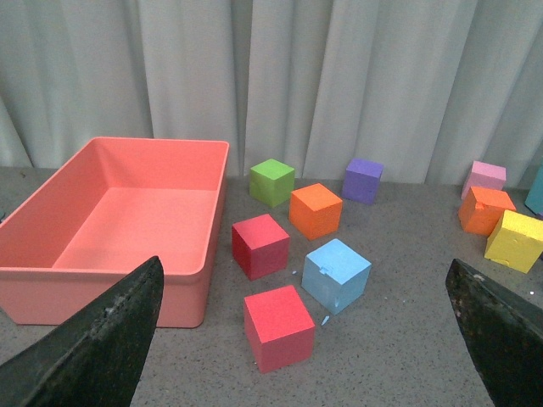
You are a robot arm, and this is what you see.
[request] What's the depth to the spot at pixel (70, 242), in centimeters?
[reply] Roughly 51.7 centimeters.
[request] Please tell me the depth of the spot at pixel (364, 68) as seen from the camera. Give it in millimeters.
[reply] Roughly 592 millimeters from the viewpoint.
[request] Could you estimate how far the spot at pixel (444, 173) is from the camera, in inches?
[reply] The depth is 29.0 inches.
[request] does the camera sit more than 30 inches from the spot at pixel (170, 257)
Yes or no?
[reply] No
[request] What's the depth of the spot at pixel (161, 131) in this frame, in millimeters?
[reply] About 682 millimeters from the camera.
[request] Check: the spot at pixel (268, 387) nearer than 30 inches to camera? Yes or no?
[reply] Yes
